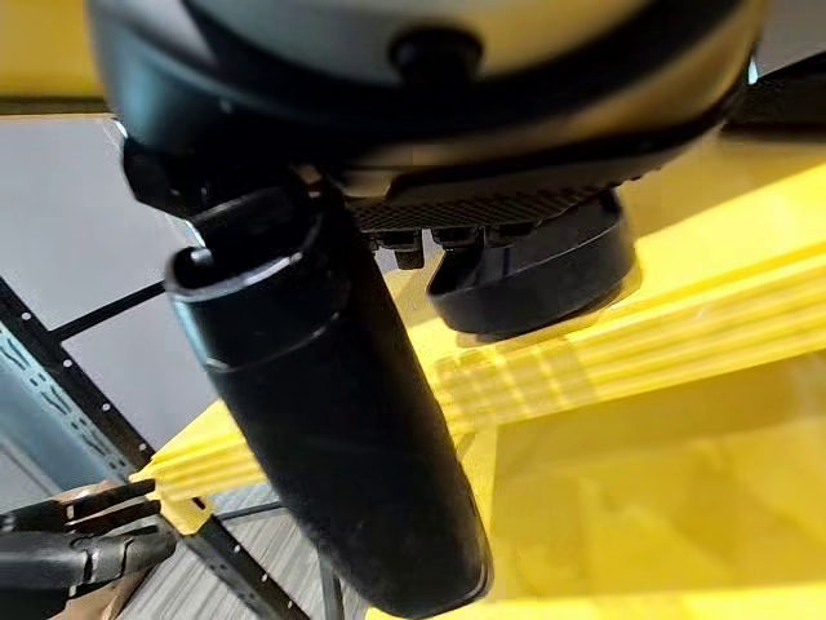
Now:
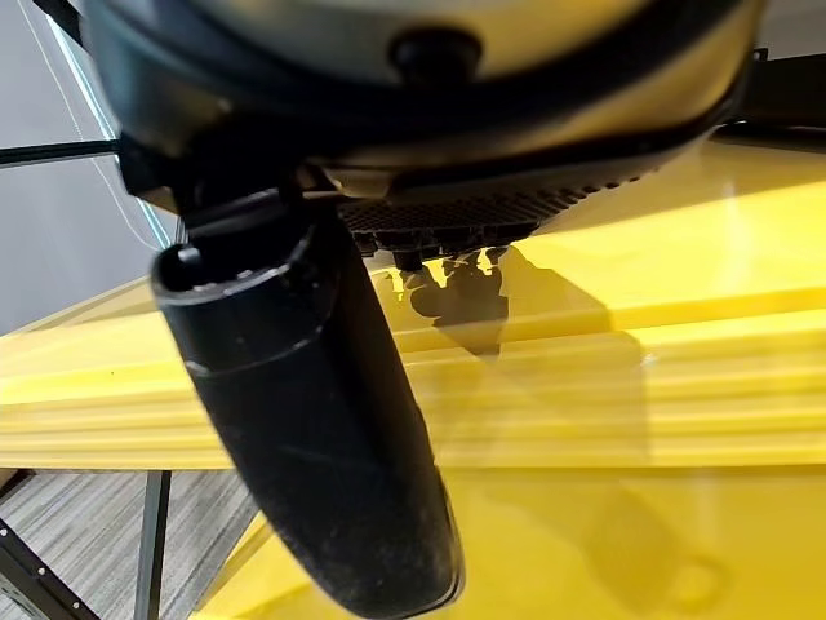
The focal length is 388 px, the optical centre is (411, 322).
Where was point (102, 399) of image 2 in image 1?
hidden
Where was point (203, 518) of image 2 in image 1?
hidden
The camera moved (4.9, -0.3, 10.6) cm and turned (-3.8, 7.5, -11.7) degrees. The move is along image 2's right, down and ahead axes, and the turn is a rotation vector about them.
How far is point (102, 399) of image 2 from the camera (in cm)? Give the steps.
In image 1: hidden, so can't triangulate
Depth ~ 17.0 cm
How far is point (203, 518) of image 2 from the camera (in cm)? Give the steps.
In image 1: hidden, so can't triangulate
Depth ~ 88.0 cm
